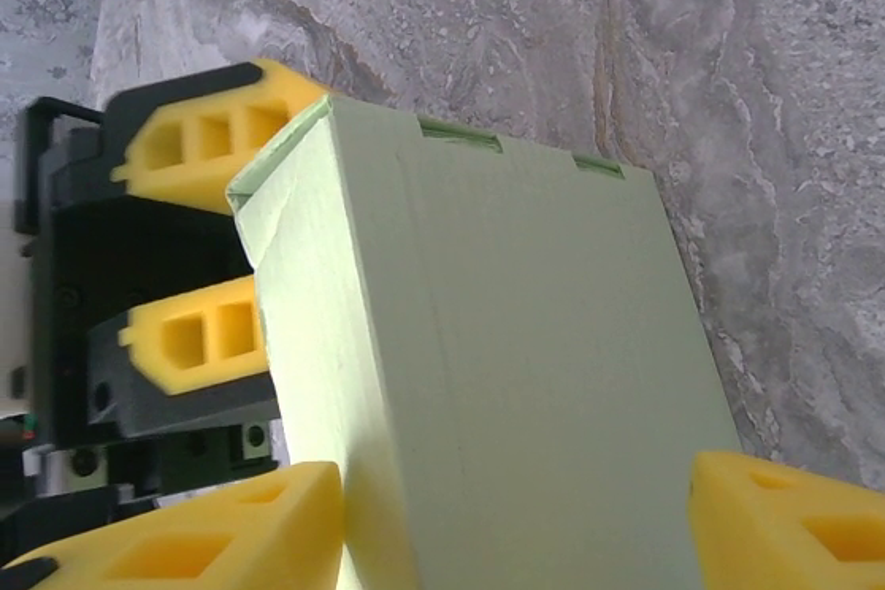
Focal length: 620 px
* **finger alignment to the box located at (508, 344) (centimeters; count left and down as positive):** 0.1, -1.2
* **fingertips to the box located at (508, 344) along approach axis (centimeters):** 1.9
